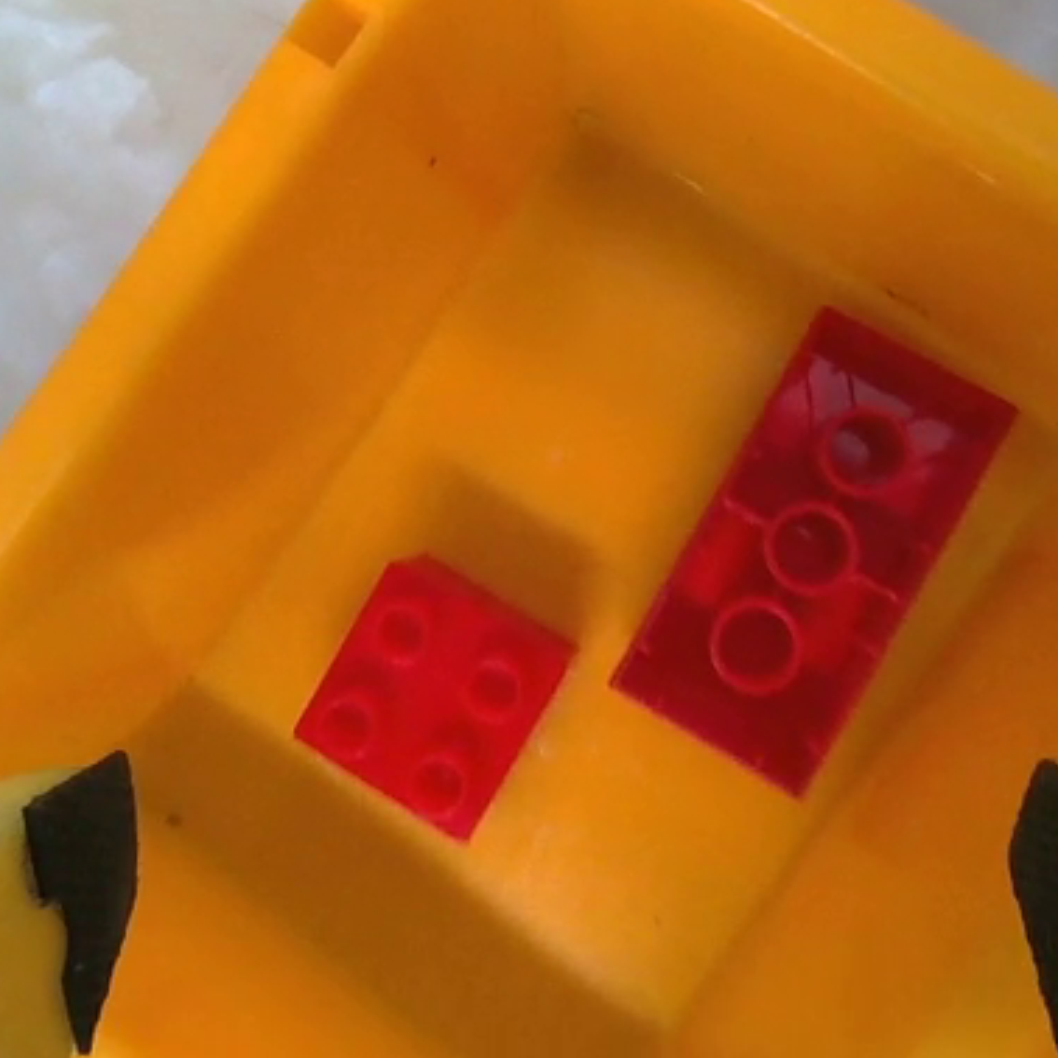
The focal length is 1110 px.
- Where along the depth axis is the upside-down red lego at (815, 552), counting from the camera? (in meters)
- Approx. 0.159 metres.
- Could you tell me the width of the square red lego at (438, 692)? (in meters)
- Approx. 0.031 metres.
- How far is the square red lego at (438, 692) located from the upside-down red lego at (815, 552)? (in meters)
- Approx. 0.060 metres.
